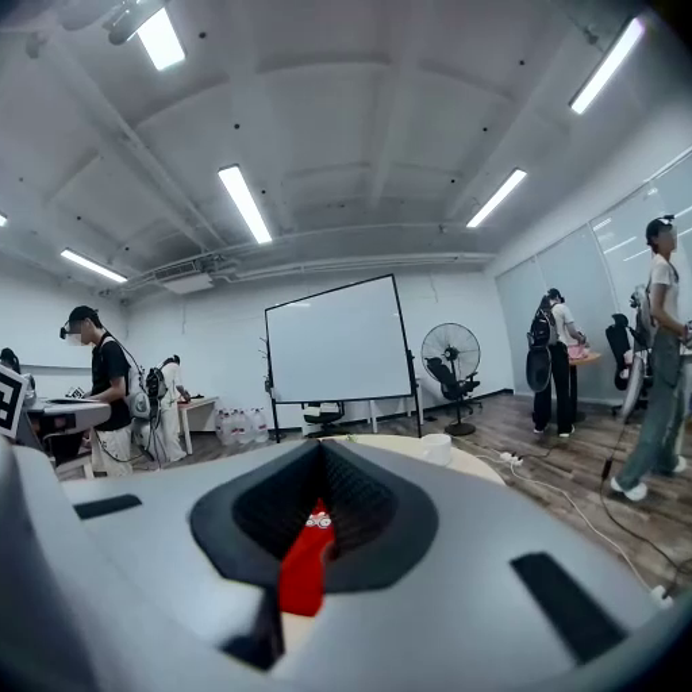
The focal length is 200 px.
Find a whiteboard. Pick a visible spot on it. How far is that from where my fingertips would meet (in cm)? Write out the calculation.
Where the fingertips would meet: at (309, 436), depth ≈ 10.7 cm
Whiteboard: at (341, 341), depth ≈ 156.3 cm
Ahead = object depth - fingertip depth = 156.3 - 10.7 = 145.6 cm
Right of the fingertips ≈ 15.6 cm
Down from the fingertips ≈ -5.0 cm
Total distance = sqrt(ahead^2 + right^2 + down^2) = sqrt(145.6^2 + 15.6^2 + (-5.0)^2) = 146.5 cm
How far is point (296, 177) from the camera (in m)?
2.444
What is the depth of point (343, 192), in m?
2.832
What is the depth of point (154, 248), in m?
2.859
